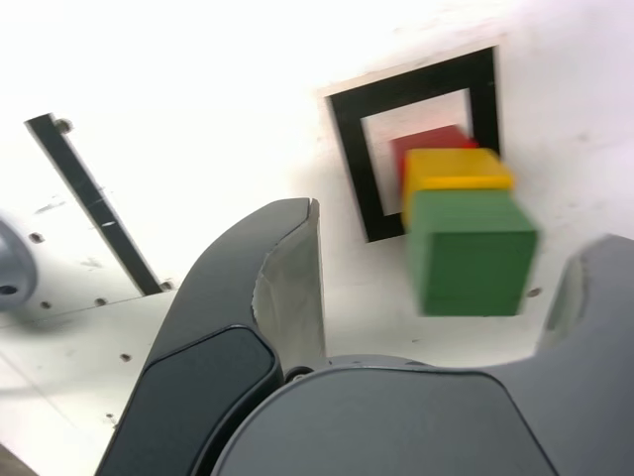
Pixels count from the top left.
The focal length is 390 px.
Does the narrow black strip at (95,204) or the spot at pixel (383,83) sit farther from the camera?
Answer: narrow black strip at (95,204)
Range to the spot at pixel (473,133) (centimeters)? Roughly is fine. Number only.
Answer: 24
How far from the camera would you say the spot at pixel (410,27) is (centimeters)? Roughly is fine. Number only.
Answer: 21
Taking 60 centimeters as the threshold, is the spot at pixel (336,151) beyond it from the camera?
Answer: No.
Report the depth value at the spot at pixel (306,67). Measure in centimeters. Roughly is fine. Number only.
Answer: 22
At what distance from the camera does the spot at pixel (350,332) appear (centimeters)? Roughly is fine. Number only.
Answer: 33
